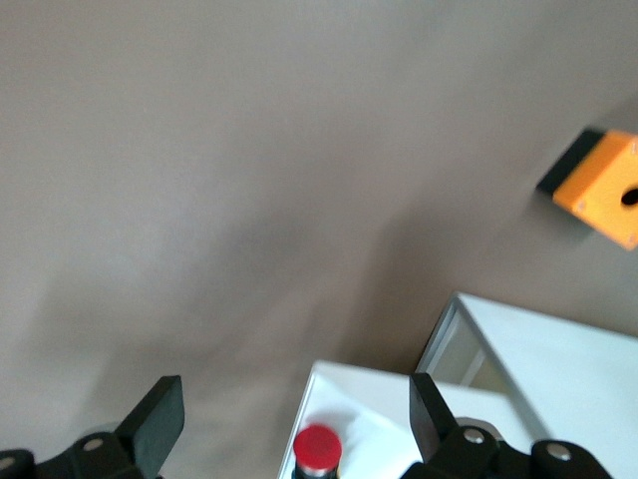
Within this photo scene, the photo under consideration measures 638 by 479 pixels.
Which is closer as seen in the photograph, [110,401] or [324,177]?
[324,177]

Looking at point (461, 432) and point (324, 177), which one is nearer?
point (461, 432)

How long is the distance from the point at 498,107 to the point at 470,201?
92mm

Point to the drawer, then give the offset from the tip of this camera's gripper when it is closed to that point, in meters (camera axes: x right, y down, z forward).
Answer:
(390, 409), offset (0.060, 0.060, 0.109)

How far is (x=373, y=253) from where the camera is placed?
0.417 metres

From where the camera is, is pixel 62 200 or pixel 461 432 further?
pixel 62 200

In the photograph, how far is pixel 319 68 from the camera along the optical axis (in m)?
0.338

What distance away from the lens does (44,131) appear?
35.5cm

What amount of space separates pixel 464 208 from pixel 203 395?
393mm

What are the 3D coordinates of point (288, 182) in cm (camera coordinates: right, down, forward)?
(-3.2, -5.8, 38.1)

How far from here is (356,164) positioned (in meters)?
0.375

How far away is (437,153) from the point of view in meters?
0.372

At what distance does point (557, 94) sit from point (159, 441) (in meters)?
0.404

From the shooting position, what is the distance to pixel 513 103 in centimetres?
35.3

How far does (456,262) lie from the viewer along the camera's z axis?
0.423 metres

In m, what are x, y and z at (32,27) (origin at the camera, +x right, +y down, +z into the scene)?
(-0.241, -0.178, 0.320)

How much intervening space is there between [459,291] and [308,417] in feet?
0.752

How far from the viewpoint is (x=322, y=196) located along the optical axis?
15.28 inches
